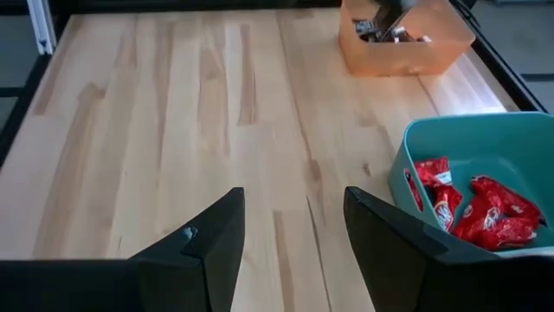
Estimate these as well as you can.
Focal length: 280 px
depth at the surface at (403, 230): 7.4 cm
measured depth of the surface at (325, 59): 47.3 cm
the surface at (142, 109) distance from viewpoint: 39.5 cm
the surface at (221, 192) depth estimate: 33.4 cm
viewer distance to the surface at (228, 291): 7.9 cm
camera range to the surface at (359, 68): 44.1 cm
